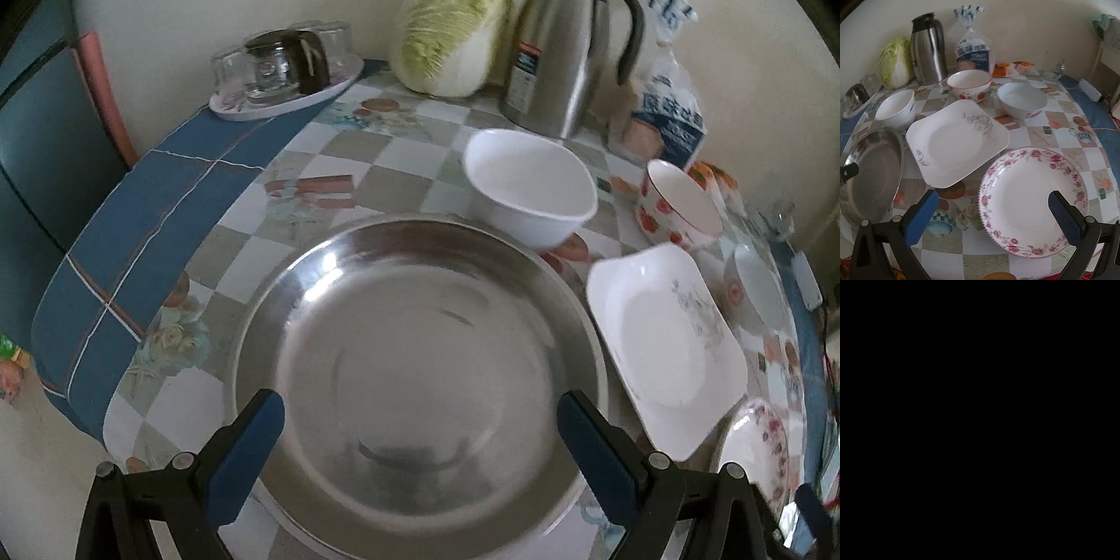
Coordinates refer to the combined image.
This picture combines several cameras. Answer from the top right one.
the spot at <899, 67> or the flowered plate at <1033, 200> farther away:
the spot at <899, 67>
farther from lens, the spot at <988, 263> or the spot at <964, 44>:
the spot at <964, 44>
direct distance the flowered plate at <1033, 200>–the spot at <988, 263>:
12.2 cm
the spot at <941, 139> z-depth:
26.2 cm
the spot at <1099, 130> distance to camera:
27.8 cm
